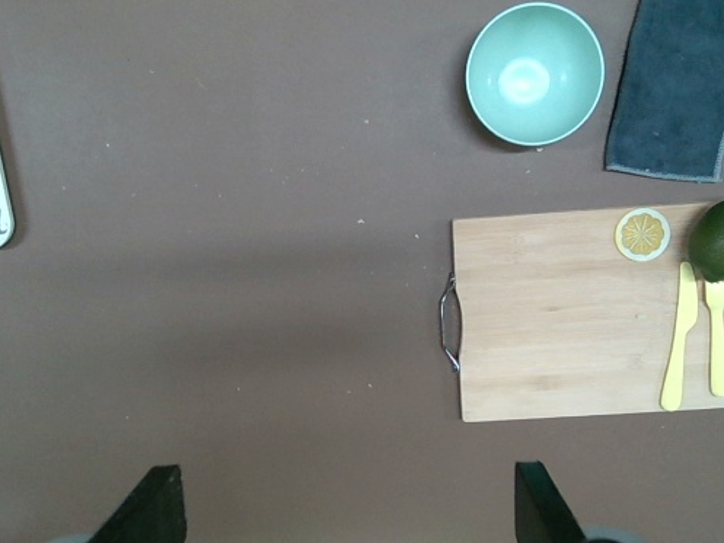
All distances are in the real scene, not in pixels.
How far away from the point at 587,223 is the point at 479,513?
0.371 metres

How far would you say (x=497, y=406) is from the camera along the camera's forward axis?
647 millimetres

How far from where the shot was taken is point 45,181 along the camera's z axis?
0.643m

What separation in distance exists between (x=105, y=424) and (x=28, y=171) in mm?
309

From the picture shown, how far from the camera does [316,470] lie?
686 mm

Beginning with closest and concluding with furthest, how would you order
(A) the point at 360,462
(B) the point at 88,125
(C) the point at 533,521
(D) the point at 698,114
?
1. (C) the point at 533,521
2. (D) the point at 698,114
3. (B) the point at 88,125
4. (A) the point at 360,462

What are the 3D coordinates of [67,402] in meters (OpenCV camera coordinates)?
(-0.354, 0.158, 0.692)

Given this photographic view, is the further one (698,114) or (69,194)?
(69,194)

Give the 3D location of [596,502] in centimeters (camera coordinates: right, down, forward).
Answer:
(28.3, 28.0, 66.6)

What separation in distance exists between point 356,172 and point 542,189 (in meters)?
0.204

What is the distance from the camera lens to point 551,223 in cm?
60.5

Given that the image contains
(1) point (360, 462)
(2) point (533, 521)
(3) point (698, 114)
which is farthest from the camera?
(1) point (360, 462)

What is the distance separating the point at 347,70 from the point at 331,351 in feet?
1.023

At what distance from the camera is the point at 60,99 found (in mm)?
624

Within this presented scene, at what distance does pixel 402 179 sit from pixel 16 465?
23.24 inches

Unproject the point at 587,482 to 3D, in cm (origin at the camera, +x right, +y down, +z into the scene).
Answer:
(27.1, 25.3, 66.2)

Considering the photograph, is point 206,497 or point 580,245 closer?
point 580,245

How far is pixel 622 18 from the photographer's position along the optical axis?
0.565 metres

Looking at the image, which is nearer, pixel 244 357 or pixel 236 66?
pixel 236 66

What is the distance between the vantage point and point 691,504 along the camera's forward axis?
658 mm

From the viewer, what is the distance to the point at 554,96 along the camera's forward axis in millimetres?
571

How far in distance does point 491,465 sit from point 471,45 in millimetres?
478

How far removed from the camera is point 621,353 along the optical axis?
24.55 inches
